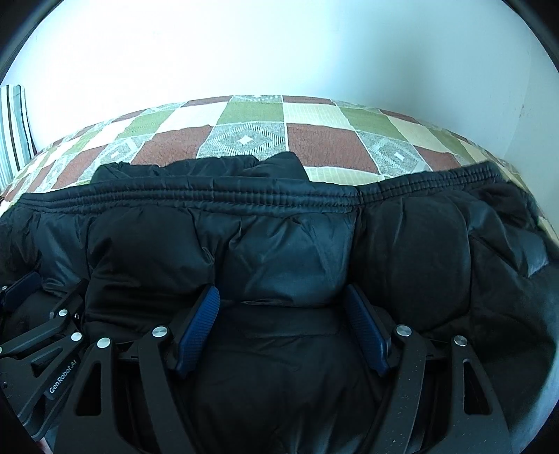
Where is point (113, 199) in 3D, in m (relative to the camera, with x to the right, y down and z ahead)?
(-0.113, -0.023, 0.108)

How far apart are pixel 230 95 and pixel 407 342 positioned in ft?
1.576

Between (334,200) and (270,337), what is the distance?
8.5 centimetres

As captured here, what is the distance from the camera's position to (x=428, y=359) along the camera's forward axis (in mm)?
54

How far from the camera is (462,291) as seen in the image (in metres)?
0.076

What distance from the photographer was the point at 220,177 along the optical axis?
113 millimetres

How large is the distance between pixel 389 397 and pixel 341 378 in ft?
0.144

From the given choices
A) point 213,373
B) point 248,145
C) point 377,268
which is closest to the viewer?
point 213,373

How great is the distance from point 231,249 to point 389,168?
0.649 feet

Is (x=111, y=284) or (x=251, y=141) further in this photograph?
(x=251, y=141)

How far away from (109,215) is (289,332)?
127 mm

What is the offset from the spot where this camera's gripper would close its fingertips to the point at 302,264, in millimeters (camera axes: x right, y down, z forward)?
(9, -21, -21)

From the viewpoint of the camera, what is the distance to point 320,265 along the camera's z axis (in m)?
0.110

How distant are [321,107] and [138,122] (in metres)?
0.353

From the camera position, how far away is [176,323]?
7.5 cm

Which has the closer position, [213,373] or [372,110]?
[213,373]

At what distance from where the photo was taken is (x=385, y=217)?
11.3cm

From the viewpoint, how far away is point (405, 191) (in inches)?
4.96

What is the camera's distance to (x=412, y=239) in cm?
10.0

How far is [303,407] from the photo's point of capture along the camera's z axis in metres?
0.069

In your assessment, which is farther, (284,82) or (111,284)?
(284,82)

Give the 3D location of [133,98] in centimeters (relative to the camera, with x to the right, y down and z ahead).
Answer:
(-38.3, -34.7, 36.6)

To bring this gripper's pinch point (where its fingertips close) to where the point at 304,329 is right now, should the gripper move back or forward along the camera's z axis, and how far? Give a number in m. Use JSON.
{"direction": "back", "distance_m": 0.027}

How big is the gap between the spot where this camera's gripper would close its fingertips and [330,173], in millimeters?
124

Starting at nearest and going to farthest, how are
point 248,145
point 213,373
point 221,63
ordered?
point 213,373 → point 248,145 → point 221,63

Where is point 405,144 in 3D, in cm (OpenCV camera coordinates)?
(18.5, -13.4, 26.5)

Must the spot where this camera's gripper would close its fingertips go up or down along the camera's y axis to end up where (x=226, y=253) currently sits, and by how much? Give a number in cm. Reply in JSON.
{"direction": "up", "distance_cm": 2.6}
